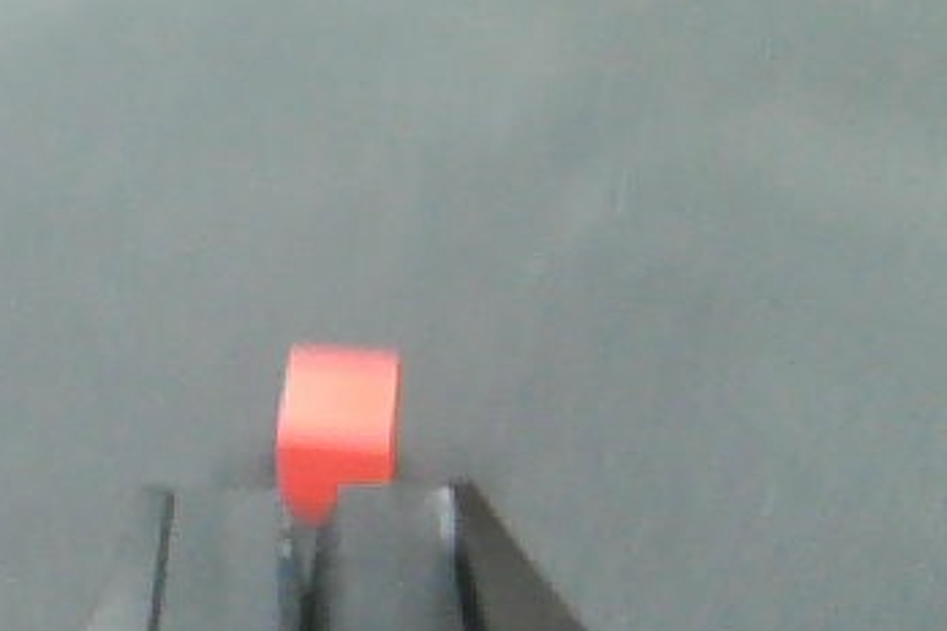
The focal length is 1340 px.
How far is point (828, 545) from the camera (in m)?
0.405
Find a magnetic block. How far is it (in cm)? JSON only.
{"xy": [338, 390], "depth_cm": 41.8}
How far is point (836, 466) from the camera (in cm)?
43.0
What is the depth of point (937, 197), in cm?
54.7
